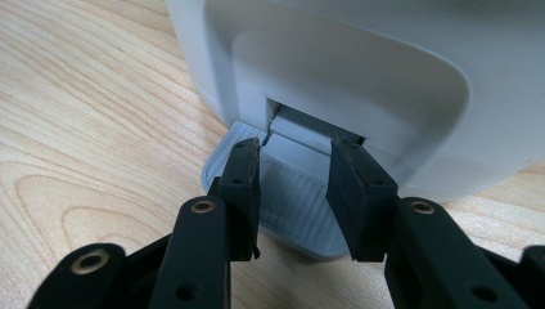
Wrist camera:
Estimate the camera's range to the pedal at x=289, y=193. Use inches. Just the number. 4.1
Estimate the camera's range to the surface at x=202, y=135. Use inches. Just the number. 5.5
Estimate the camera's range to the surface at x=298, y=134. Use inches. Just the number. 4.9
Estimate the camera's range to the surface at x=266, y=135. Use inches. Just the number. 5.1
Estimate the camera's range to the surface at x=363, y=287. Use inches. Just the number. 4.1
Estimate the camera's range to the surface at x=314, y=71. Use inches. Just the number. 3.2
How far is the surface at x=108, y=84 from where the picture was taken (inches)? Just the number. 6.1
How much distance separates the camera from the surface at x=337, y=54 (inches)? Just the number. 2.8
